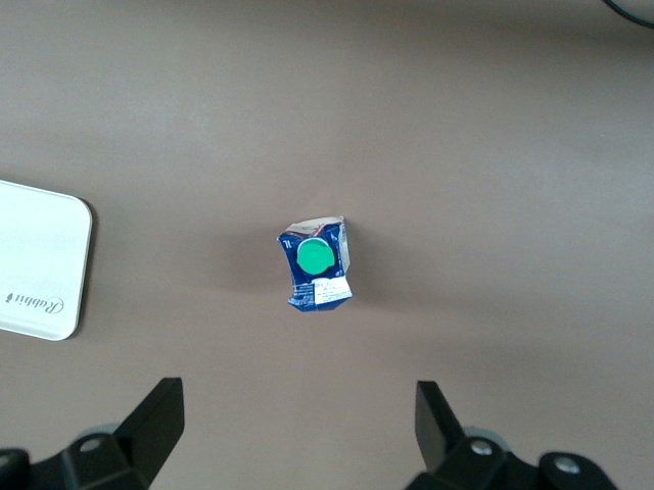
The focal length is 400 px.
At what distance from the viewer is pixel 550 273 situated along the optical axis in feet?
1.825

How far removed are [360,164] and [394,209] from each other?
0.079 metres

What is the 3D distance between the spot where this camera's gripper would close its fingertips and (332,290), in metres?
0.218

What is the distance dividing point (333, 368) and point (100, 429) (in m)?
0.383

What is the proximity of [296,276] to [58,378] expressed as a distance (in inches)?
18.97

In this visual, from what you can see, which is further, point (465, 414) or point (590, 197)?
point (465, 414)

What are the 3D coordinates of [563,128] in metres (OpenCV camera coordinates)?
(0.317, -0.161, 0.531)

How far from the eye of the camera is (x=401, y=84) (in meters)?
0.532

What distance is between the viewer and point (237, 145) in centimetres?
55.1

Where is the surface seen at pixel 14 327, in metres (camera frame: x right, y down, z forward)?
(-0.475, 0.122, 0.591)

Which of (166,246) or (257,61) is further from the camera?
(166,246)

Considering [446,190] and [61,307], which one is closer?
[446,190]

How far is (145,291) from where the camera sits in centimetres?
58.3

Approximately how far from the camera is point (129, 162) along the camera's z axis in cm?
56.0

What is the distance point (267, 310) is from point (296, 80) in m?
0.327

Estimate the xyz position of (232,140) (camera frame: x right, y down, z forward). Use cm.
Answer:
(-13.5, -14.8, 55.0)

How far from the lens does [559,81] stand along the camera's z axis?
0.523 m

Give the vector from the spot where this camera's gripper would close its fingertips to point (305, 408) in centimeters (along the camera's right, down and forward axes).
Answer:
(-2.6, 18.6, 43.3)

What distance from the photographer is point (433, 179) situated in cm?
54.7

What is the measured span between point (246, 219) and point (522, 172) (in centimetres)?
38.9

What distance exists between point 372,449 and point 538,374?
0.271 m

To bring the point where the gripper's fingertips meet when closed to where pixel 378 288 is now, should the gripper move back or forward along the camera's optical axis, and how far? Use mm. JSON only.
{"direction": "forward", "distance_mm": 405}

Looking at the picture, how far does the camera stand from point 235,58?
1.759 ft

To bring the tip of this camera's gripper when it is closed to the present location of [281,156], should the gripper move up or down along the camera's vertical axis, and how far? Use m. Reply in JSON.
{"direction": "up", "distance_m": 0.185}

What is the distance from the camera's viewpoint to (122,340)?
59.5 cm
